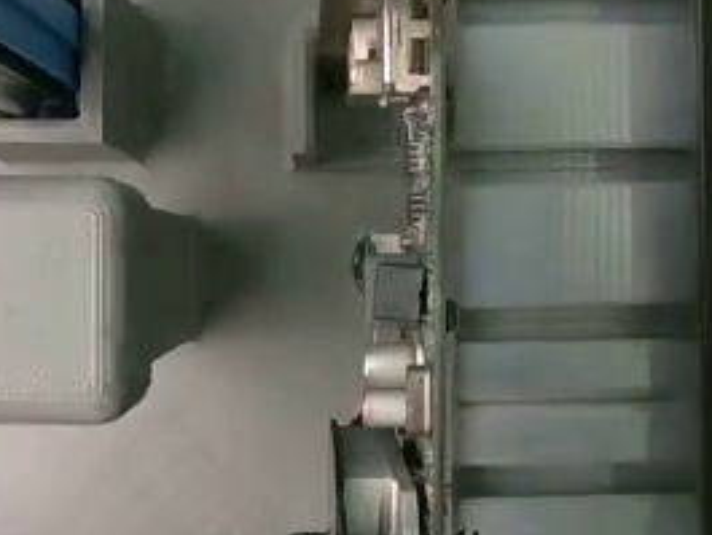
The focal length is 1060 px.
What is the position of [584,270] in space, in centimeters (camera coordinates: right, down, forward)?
(5.7, 0.1, 26.6)

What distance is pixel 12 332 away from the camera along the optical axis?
11.9 centimetres

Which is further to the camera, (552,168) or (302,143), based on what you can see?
(552,168)

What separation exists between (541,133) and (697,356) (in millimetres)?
68

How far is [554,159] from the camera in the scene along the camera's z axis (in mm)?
266

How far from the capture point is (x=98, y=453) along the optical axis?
259 mm

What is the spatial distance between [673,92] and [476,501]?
0.113 metres

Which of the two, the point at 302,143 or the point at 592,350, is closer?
the point at 302,143

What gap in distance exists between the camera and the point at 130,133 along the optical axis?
24.1 cm

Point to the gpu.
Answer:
[398,286]

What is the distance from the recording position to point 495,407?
0.877 ft

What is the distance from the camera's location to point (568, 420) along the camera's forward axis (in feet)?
0.876

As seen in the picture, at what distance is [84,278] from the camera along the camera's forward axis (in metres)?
0.119

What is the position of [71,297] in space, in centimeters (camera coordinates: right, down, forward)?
(-3.2, 0.3, 11.9)

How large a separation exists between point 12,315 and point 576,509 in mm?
185

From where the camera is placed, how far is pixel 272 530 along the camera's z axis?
0.261 meters

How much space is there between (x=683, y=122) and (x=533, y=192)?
0.041 metres
